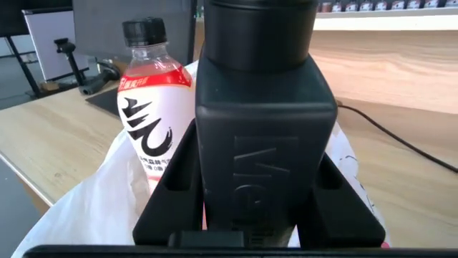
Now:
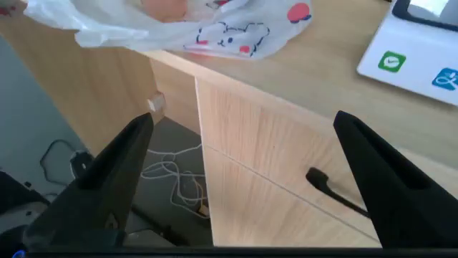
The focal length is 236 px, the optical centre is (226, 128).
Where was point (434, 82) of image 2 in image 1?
out of view
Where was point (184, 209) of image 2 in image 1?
out of view
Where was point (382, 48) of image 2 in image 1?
out of view
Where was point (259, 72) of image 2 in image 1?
out of view
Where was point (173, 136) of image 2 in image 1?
out of view
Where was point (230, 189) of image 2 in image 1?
out of view
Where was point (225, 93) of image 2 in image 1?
out of view
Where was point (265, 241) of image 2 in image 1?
out of view
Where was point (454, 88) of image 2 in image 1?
out of view
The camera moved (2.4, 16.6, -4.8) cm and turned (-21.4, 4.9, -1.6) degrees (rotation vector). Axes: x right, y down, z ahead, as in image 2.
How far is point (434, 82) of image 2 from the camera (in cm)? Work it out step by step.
In image 1: out of view, so can't triangulate
Depth by eye: about 20.9 cm
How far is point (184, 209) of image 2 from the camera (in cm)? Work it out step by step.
In image 1: out of view, so can't triangulate
Depth by eye: about 119.1 cm
